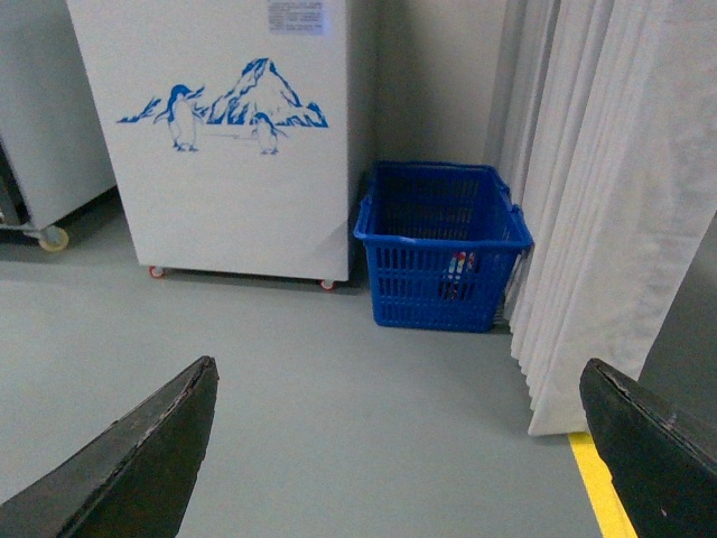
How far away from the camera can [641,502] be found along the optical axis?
0.083m

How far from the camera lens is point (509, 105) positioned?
3.395 ft

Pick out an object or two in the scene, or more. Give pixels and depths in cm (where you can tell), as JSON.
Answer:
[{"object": "blue basket", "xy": [443, 241]}, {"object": "drink", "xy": [457, 272], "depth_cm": 87.6}]

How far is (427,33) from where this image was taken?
1063 millimetres

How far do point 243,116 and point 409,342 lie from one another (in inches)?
21.80

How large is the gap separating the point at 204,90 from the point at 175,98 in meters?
0.062

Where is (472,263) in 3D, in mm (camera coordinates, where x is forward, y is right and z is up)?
(862, 219, 20)

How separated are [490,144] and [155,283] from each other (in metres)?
0.912

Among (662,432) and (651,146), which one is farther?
(651,146)

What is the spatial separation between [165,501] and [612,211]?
1.860 ft

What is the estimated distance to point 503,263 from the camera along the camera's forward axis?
85.1 centimetres

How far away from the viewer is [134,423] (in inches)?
3.05

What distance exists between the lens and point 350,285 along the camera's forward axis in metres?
1.101

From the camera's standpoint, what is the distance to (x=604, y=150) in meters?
0.527

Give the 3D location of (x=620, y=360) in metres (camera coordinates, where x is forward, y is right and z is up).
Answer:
(0.627, 0.370, -0.122)

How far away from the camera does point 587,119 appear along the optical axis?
0.570m

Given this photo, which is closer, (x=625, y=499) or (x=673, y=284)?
(x=625, y=499)
